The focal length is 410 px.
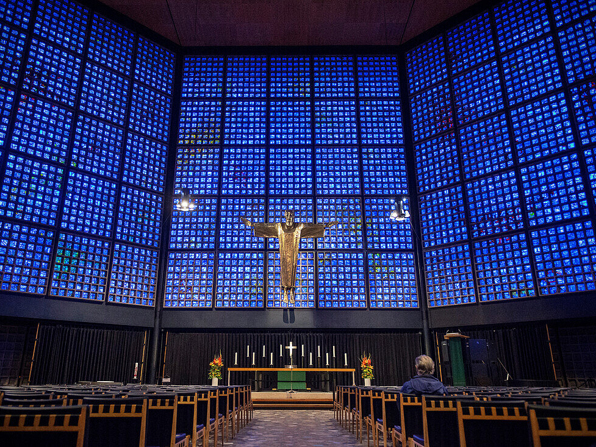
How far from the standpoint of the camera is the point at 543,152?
14.5 m

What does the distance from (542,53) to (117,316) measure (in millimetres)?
18423

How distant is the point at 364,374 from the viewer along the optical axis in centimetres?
1382

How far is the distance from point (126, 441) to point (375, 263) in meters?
14.3

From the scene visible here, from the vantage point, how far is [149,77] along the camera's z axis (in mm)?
17904

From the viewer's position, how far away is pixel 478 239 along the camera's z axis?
1535cm

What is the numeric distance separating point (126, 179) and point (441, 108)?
43.8 ft

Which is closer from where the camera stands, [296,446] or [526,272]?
[296,446]

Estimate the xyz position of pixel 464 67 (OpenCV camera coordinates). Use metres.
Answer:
(6.96, -6.50, 17.23)

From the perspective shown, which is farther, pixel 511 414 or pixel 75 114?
pixel 75 114

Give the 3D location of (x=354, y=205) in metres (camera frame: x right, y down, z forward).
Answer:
(2.41, -0.78, 17.45)

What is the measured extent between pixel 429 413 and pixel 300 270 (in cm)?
1313

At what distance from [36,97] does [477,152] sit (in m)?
16.5

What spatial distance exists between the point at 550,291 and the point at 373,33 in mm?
13387

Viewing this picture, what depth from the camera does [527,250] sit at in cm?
1426

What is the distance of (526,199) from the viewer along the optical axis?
14.6m

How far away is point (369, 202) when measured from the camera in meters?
17.5

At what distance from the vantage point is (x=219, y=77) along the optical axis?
19.4 meters

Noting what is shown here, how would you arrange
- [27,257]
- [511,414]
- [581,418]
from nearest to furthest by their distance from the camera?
[581,418], [511,414], [27,257]

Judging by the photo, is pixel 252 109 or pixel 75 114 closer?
pixel 75 114

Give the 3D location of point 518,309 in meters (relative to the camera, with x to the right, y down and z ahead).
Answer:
(7.52, 2.93, 14.07)

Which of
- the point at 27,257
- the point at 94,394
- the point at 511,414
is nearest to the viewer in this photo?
the point at 511,414

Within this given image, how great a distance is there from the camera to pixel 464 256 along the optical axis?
1563 cm
